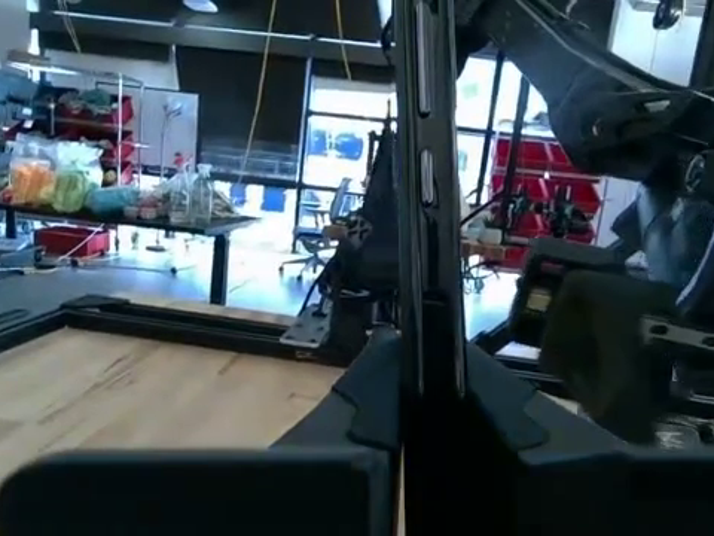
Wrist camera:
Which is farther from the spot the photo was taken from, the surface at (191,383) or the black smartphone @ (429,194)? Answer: the surface at (191,383)
